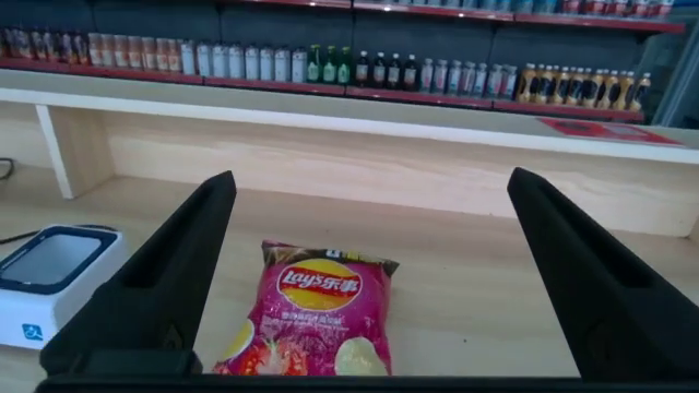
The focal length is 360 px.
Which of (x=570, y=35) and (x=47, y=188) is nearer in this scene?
(x=47, y=188)

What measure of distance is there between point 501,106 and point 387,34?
2.381 ft

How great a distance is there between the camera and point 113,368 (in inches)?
2.35

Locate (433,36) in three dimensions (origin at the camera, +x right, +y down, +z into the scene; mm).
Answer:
(464, -864, 1913)

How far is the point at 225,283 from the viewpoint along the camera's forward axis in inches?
16.56

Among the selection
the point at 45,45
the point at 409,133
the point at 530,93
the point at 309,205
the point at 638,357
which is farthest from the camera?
the point at 45,45

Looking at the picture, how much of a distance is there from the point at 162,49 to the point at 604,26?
2.310 metres

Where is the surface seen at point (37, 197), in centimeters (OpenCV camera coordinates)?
(-50.2, 0.0, 57.7)

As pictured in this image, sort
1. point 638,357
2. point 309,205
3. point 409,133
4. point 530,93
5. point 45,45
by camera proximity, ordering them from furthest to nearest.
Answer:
point 45,45
point 530,93
point 309,205
point 409,133
point 638,357

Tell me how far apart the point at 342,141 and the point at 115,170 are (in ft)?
1.430

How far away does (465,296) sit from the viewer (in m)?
0.431

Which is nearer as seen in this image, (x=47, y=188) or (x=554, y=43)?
(x=47, y=188)

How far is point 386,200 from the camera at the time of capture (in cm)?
61.6

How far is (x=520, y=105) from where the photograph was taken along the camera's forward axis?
176.3 cm

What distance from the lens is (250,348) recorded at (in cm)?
28.1

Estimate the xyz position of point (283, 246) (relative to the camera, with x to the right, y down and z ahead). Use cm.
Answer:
(-7.2, 5.6, 40.8)

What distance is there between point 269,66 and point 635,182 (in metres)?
1.777

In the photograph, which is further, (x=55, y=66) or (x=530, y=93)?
(x=55, y=66)

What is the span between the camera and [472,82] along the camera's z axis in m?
1.778

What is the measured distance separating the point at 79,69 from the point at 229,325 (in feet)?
7.829

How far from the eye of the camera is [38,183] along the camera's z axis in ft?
2.028

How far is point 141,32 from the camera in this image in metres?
2.161

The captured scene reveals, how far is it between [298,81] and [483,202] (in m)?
1.577
